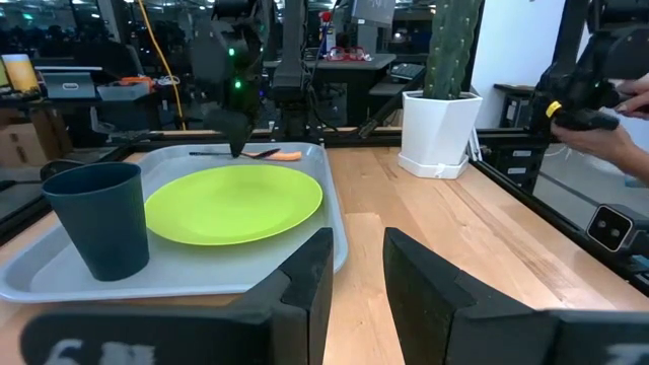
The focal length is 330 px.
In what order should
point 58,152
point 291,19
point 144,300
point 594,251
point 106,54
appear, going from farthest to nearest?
1. point 58,152
2. point 106,54
3. point 291,19
4. point 594,251
5. point 144,300

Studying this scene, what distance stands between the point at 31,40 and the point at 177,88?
159.0cm

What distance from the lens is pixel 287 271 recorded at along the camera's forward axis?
74 millimetres

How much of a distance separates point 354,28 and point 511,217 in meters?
1.054

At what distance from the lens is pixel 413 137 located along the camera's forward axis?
0.584 m

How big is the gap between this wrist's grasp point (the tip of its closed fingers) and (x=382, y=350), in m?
0.193

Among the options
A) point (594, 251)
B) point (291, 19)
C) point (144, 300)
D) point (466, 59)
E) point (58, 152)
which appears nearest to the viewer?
point (144, 300)

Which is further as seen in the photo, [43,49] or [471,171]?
[43,49]

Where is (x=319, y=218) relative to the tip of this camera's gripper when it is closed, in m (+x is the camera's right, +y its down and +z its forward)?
(-0.020, 0.026, 0.344)

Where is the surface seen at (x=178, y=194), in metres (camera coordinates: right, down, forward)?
(-0.220, 0.012, 0.486)

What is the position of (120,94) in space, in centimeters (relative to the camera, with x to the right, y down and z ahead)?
(-114.6, -50.3, 179.9)

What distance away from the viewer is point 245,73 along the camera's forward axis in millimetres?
471

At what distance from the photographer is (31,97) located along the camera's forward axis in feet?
5.987

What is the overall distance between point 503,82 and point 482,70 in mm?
182

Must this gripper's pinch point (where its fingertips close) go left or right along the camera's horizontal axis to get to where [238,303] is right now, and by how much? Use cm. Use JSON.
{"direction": "left", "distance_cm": 2.7}

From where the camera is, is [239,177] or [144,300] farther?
[239,177]

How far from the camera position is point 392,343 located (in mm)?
268

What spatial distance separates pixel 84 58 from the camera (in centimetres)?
218.2

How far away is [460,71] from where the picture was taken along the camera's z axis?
1.811 feet

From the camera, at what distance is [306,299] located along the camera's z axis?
6.3cm

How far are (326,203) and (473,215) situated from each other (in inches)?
8.22

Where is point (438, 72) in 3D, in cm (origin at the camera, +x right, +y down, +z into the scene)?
(18.8, -19.2, 55.3)

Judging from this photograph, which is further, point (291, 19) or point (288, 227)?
point (291, 19)

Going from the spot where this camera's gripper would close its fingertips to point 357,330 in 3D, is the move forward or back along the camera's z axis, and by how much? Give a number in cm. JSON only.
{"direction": "forward", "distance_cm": 17.2}

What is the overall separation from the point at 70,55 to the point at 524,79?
318.2cm

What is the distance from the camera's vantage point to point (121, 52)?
93.58 inches

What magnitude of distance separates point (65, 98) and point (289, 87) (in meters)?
1.734
